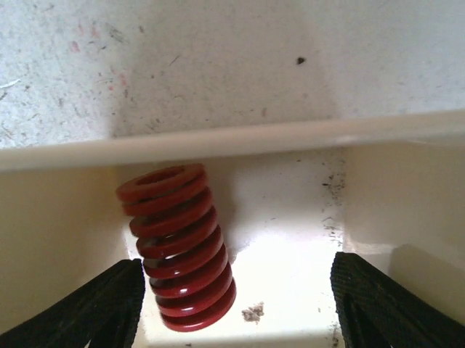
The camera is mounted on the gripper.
Query: What would it take, sideways and vertically, for the arm to point at the red spring near column 175, row 226?
Result: left by 1.8 cm / up by 1.8 cm
